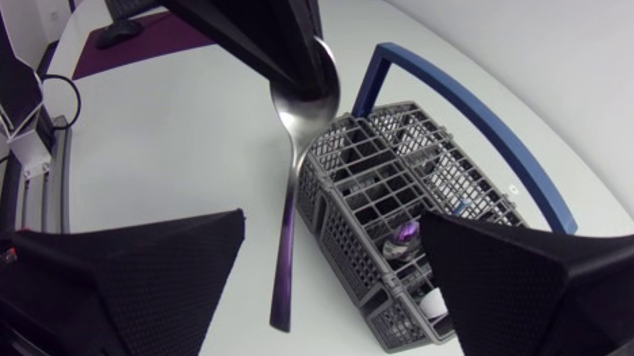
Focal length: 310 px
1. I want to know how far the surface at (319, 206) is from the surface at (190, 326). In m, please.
Roughly 0.228 m in a straight line.
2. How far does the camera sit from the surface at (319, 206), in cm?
I'd estimate 29.3 cm.
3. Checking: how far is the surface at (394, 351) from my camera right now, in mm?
It's 254 mm away.
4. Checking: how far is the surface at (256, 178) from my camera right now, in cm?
39.3 cm from the camera.
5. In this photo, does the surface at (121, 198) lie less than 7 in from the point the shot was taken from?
nope
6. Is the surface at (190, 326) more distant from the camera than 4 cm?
yep
